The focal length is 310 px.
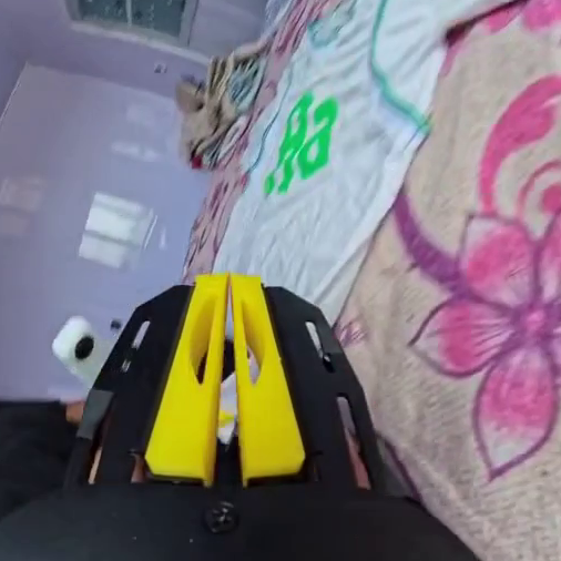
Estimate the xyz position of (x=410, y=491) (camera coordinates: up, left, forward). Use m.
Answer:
(-0.127, -0.085, 0.161)

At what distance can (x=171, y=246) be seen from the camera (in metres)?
2.955

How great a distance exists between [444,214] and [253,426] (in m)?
0.182

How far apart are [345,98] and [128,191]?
2.885m

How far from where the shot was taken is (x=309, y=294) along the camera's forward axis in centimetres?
31.4

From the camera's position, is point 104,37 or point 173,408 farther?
point 104,37

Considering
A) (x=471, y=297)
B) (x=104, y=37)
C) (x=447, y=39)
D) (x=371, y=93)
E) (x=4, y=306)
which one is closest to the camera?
(x=471, y=297)

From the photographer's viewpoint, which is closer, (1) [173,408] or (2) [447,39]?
(1) [173,408]

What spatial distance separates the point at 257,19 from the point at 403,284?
2.114 metres

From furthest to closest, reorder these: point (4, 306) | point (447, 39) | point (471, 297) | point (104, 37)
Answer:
point (4, 306) → point (104, 37) → point (447, 39) → point (471, 297)

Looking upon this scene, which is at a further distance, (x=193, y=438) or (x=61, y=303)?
(x=61, y=303)

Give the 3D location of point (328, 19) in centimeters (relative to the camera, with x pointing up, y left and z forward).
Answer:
(50.2, -11.4, 48.7)

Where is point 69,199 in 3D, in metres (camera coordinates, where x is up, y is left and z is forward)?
(0.799, 1.999, 2.491)

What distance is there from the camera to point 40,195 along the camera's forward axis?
2366 mm

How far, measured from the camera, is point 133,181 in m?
2.716

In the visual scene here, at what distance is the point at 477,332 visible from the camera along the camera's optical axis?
0.146 meters

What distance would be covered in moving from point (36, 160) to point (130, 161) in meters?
0.970

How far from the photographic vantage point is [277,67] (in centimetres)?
78.1

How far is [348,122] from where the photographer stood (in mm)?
337

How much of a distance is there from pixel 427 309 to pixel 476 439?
81 millimetres

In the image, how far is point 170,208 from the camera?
2.897 m

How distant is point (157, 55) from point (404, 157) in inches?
103.78

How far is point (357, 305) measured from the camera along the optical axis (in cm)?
24.8
